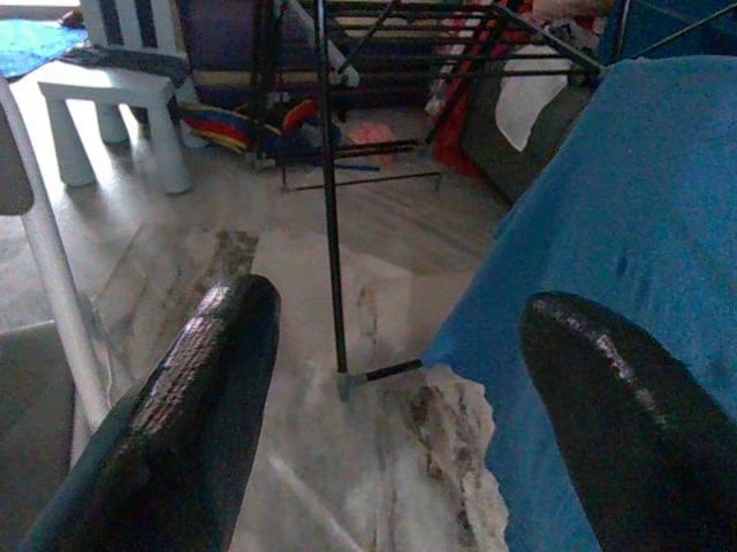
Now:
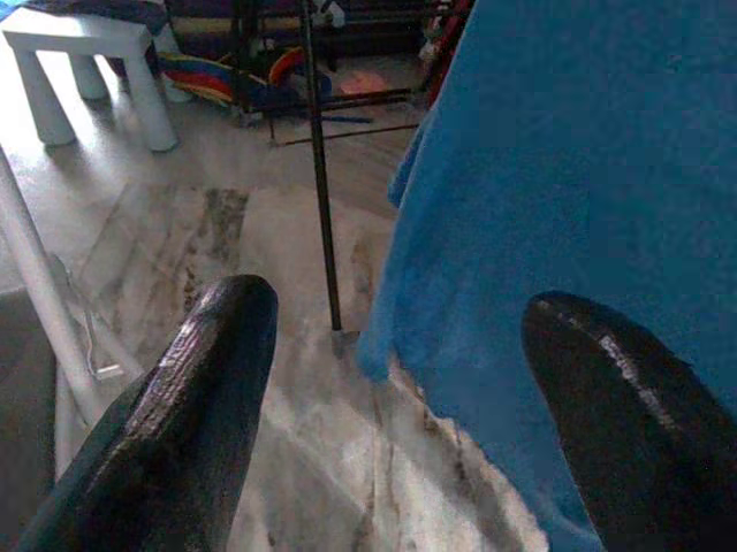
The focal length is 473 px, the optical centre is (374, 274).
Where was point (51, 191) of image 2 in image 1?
[69, 229]
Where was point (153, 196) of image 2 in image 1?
[166, 236]
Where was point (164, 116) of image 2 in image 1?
[181, 161]
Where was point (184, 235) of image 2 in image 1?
[195, 274]
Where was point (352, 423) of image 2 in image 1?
[355, 468]
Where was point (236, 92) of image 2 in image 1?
[251, 140]
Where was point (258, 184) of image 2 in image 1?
[268, 227]
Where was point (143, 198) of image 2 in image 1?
[156, 238]
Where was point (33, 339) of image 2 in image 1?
[53, 372]
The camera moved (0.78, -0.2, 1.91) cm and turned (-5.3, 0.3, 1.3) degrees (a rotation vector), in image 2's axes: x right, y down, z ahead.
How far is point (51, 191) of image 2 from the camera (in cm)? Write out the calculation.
In image 1: (69, 229)
Lens distortion: small
Without the rotation = (69, 229) rotated by (5.3, -0.3, -1.3) degrees = (60, 191)
Shift in x = 60 − 51 = 9 px, too small to triangulate
Depth ≈ 105.6 cm
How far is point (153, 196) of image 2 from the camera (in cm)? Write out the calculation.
In image 1: (166, 236)
Lens distortion: small
Without the rotation = (166, 236) rotated by (5.3, -0.3, -1.3) degrees = (159, 196)
Shift in x = 159 − 153 = 6 px, too small to triangulate
Depth ≈ 108.7 cm
